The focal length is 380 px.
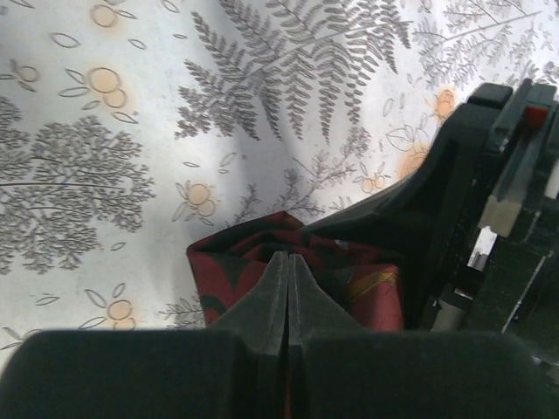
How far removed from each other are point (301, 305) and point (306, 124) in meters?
0.129

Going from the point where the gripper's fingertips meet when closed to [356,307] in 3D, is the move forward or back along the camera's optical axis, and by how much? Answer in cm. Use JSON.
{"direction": "back", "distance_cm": 2.3}

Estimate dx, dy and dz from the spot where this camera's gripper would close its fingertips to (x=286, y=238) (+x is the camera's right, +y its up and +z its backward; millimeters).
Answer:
(-1, 6, -31)

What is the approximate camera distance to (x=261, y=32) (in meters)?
0.181

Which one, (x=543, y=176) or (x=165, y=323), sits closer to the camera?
(x=543, y=176)

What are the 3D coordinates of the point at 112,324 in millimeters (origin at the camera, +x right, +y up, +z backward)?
(-72, -50, -165)

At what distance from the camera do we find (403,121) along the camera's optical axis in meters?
0.237

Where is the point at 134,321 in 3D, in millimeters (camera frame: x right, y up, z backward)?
(-65, -50, -170)

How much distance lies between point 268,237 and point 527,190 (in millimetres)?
118

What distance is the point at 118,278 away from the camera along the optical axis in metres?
0.164

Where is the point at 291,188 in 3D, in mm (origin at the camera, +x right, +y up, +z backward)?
(7, 11, -201)

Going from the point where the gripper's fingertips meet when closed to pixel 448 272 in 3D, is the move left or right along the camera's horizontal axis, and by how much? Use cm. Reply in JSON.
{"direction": "right", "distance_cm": 4.9}

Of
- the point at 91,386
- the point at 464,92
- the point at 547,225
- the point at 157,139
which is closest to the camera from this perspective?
the point at 91,386

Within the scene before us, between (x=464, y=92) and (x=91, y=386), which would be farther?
(x=464, y=92)

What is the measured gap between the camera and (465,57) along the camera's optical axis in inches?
10.16

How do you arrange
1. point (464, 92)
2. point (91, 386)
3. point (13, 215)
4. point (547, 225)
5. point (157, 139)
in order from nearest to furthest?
point (91, 386) → point (547, 225) → point (13, 215) → point (157, 139) → point (464, 92)

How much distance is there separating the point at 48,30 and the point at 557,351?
0.198m

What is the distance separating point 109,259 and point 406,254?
121 millimetres

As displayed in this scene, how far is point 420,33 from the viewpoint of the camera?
234 millimetres

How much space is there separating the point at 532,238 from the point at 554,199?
0.035 feet

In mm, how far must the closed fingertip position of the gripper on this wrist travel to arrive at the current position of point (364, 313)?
37

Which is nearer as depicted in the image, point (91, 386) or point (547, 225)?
point (91, 386)

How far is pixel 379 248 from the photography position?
0.146 metres

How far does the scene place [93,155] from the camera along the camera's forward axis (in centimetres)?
15.3

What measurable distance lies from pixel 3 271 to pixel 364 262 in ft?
0.449

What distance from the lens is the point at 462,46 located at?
0.255 metres

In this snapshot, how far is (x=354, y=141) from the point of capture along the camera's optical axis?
219 millimetres
